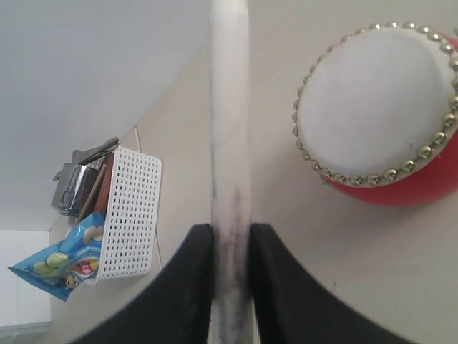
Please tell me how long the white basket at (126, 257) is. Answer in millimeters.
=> About 193 mm
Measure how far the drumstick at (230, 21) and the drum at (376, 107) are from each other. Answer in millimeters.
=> About 161 mm
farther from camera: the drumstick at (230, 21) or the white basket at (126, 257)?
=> The white basket
